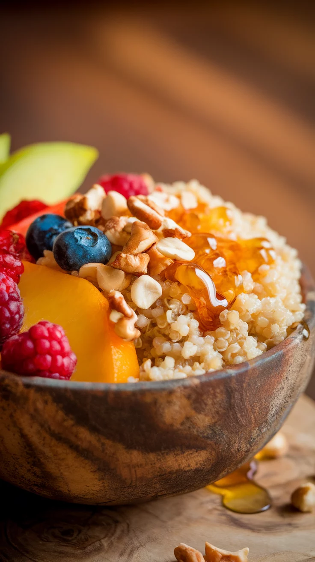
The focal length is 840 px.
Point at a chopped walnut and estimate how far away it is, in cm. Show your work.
Location: (124, 318)
Opposite edges: (112, 289), (132, 340)
Span in pixels = sqrt((132 - 112)^2 + (340 - 289)^2) = 55 px
Actual span ≈ 1.4 cm
Depth = focal length * actual span / span in pixels = 840 * 1.4 / 55 = 21.4 cm
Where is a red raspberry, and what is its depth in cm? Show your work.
Location: (124, 184)
Opposite edges: (97, 180), (147, 187)
Span in pixels = sqrt((147 - 97)^2 + (187 - 180)^2) = 50 px
Actual span ≈ 1.7 cm
Depth = focal length * actual span / span in pixels = 840 * 1.7 / 50 = 28.6 cm
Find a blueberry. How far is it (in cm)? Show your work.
Location: (81, 248)
Opposite edges: (53, 252), (110, 243)
Span in pixels = sqrt((110 - 53)^2 + (252 - 243)^2) = 58 px
Actual span ≈ 1.6 cm
Depth = focal length * actual span / span in pixels = 840 * 1.6 / 58 = 23.2 cm
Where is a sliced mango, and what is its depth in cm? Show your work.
Location: (78, 323)
Opposite edges: (24, 262), (127, 378)
Span in pixels = sqrt((127 - 24)^2 + (378 - 262)^2) = 155 px
Actual span ≈ 4.1 cm
Depth = focal length * actual span / span in pixels = 840 * 4.1 / 155 = 22.2 cm
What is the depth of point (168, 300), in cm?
22.8
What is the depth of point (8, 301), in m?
0.221
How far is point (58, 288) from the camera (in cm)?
22.9
